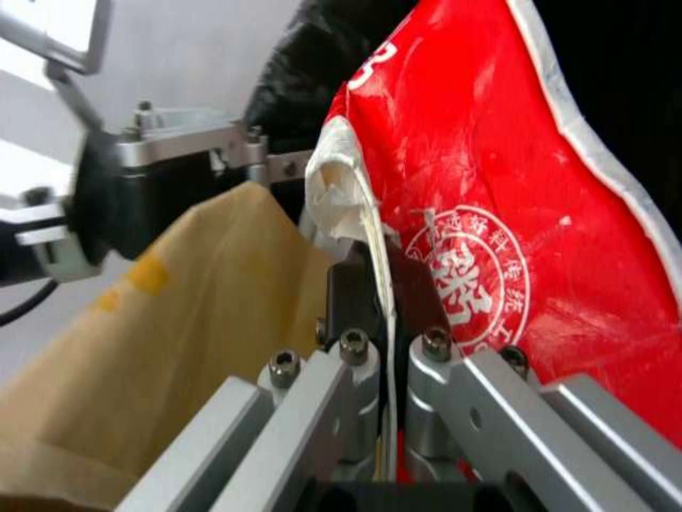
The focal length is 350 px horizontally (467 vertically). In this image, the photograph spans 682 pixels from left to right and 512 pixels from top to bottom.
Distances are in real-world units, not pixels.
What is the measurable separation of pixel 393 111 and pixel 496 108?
38 mm

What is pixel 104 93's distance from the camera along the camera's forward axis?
1.758ft

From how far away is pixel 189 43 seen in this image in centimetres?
56.3

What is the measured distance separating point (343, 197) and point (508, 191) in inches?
2.37

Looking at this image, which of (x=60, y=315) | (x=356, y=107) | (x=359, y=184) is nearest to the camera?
(x=359, y=184)

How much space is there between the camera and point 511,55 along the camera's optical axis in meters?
0.12

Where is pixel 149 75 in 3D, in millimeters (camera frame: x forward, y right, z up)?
(555, -310, 219)

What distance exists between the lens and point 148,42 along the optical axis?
0.54 m

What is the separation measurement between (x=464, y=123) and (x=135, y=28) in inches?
22.72

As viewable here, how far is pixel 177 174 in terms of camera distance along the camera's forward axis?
0.14 m

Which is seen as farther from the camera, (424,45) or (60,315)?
(60,315)

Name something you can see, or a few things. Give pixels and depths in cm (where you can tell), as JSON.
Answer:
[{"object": "red-and-white wrapper", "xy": [511, 177], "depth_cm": 12.5}, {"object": "brown paper bag", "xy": [178, 326]}]

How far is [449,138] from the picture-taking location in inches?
5.19

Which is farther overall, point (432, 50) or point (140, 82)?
point (140, 82)

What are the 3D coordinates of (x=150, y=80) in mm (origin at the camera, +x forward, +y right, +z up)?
(559, -310, 214)

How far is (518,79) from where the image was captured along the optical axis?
124 mm

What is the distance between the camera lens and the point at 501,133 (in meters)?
0.13
